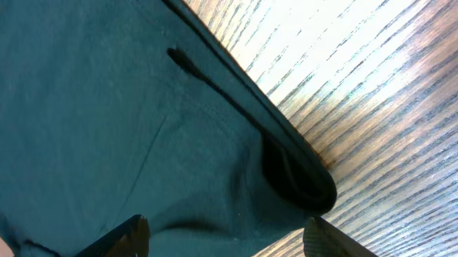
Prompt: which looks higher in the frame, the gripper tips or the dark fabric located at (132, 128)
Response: The dark fabric located at (132, 128)

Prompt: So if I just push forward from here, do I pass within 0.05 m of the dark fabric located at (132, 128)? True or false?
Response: False

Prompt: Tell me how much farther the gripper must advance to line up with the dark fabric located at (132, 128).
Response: 11.1 cm

